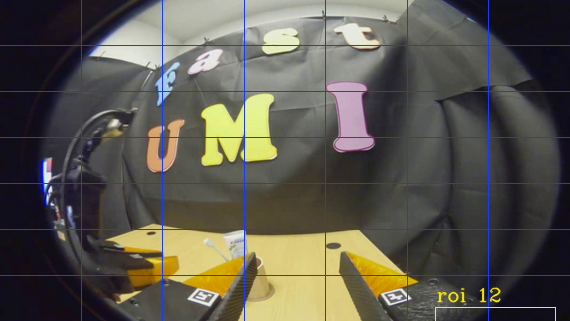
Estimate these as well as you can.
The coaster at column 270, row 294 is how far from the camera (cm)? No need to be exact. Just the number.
28
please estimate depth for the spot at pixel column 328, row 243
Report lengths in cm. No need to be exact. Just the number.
56
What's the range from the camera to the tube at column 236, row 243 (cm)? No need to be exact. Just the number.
30
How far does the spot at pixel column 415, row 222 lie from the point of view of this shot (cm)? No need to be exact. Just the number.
51
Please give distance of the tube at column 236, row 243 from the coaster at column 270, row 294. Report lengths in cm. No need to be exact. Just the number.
16
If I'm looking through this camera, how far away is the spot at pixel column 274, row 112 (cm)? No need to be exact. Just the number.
68
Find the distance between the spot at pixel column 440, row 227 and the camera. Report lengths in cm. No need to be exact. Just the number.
45
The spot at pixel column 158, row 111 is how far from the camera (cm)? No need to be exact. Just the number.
88
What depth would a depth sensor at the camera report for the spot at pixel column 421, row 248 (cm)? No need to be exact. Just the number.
49
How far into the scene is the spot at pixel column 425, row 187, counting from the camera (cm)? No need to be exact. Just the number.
50
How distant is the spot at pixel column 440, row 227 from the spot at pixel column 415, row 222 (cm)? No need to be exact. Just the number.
14
